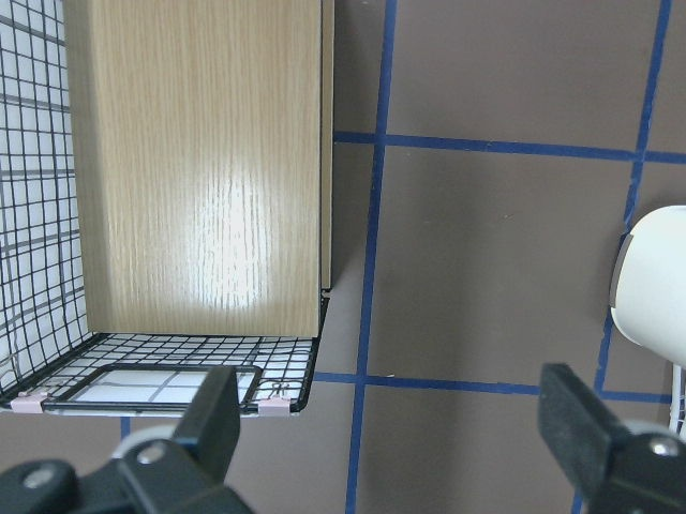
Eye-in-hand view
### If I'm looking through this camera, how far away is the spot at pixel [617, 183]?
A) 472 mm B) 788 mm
A) 472 mm

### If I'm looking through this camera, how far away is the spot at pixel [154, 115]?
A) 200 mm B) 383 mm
B) 383 mm

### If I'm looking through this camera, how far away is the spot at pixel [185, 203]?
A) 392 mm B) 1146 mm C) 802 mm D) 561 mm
A) 392 mm

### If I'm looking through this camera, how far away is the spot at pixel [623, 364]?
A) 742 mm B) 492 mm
B) 492 mm

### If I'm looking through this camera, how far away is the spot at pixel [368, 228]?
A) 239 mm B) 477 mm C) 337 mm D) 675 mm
B) 477 mm

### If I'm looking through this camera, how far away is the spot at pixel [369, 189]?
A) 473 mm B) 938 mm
A) 473 mm

